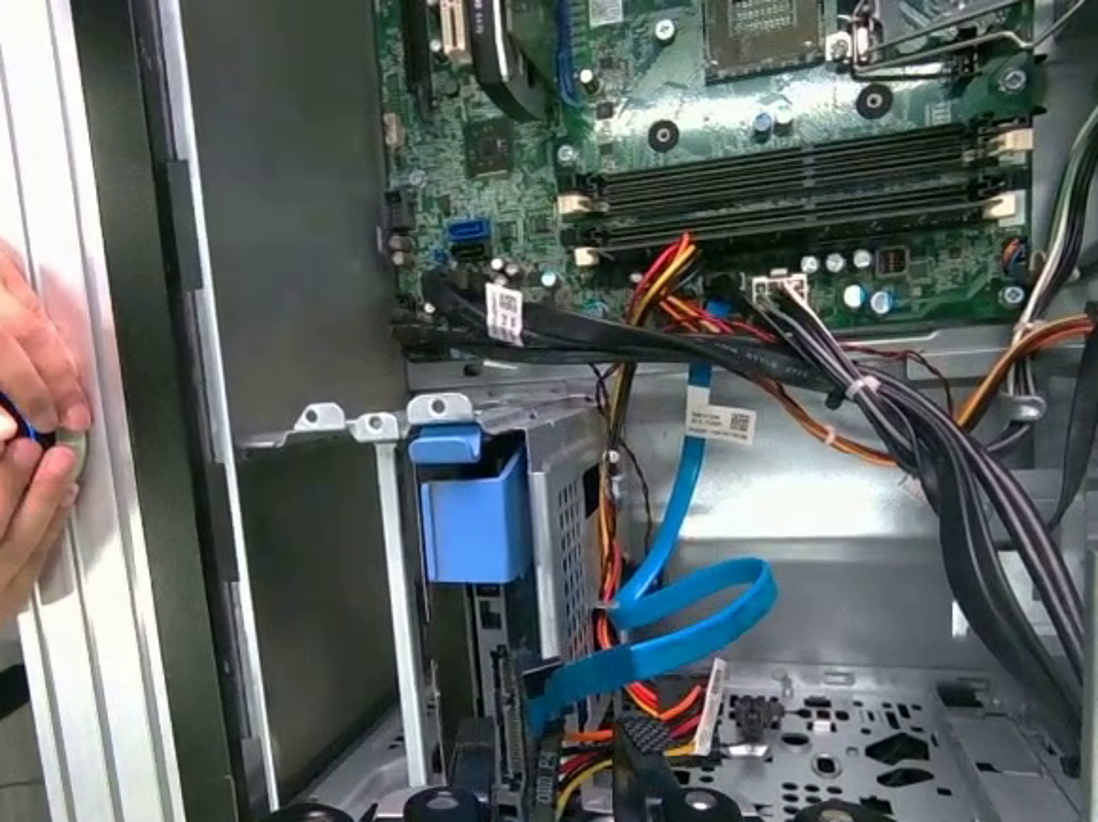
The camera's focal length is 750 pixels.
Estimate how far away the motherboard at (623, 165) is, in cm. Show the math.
True span ≈ 23.9 cm
Edges: (388, 165), (1029, 165)
Span in pixels = 1029 - 388 = 641 px
Distance from the camera = focal length · true span / span in pixels = 750 · 23.9 / 641 = 28.0 cm
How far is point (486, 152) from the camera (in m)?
0.312
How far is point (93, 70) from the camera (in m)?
0.181
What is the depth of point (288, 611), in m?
0.245
